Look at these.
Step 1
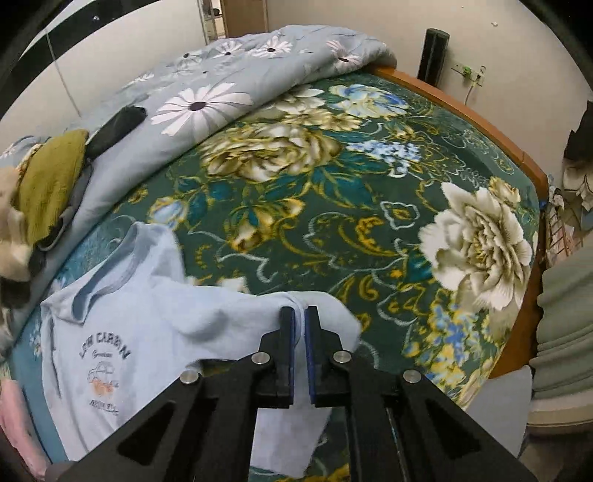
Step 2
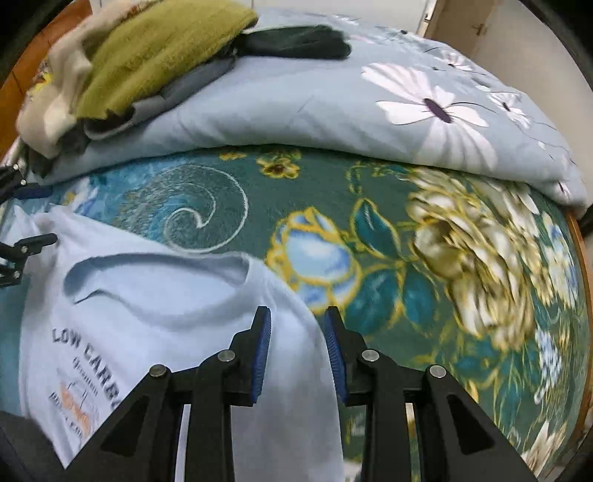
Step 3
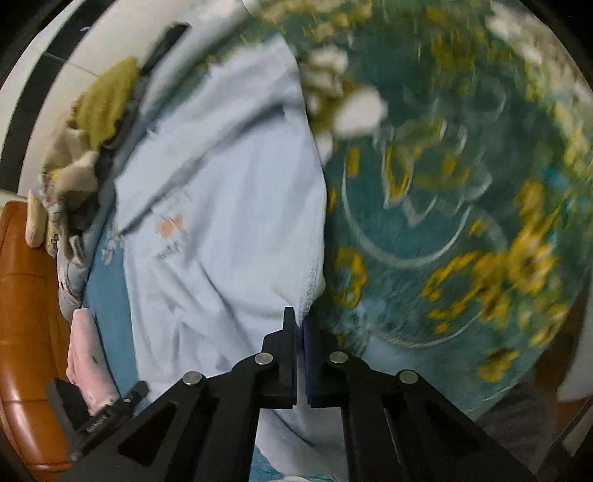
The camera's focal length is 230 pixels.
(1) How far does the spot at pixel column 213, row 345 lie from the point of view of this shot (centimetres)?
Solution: 16.4 centimeters
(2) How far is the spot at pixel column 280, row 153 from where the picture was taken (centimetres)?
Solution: 15.8 centimeters
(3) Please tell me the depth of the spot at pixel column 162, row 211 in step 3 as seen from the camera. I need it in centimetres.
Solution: 22.7 centimeters
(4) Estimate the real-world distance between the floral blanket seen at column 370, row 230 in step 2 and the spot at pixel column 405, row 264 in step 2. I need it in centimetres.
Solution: 4.0 centimeters
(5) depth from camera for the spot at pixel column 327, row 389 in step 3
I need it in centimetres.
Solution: 6.9 centimeters
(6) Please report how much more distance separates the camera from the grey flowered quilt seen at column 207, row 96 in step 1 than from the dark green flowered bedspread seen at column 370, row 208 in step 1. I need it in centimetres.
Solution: 8.4 centimeters
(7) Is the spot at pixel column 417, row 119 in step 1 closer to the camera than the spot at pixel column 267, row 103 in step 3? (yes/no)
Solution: No
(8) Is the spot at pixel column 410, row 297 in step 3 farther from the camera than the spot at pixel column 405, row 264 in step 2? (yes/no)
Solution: No
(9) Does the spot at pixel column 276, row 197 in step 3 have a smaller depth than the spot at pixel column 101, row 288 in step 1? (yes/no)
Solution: Yes
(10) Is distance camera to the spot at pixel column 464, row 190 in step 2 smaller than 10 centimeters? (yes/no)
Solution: No
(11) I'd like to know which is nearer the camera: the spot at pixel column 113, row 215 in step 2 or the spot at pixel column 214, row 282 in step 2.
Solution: The spot at pixel column 214, row 282 in step 2
